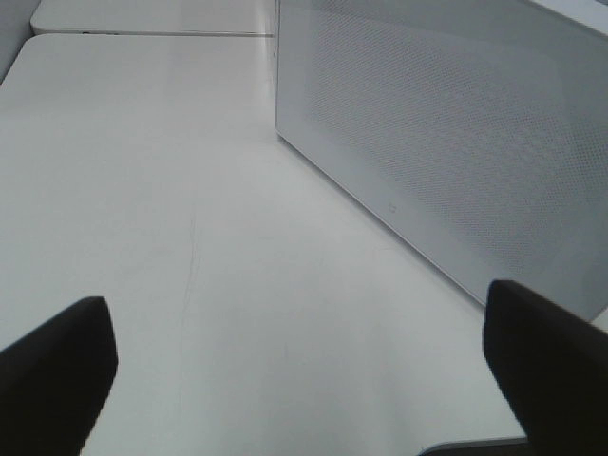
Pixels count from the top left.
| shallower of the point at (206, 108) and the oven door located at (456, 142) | oven door located at (456, 142) |
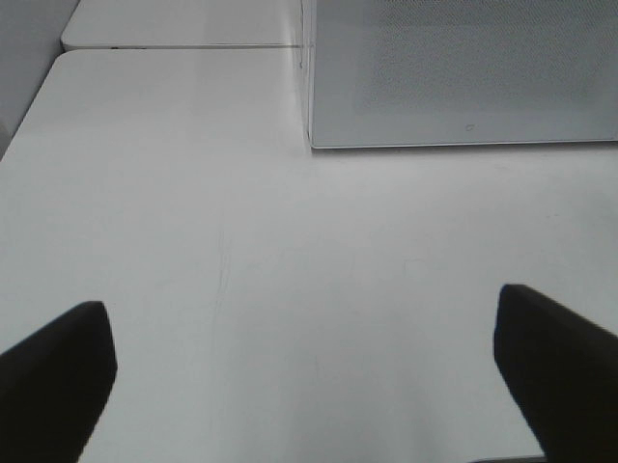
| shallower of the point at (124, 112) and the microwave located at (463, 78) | microwave located at (463, 78) |
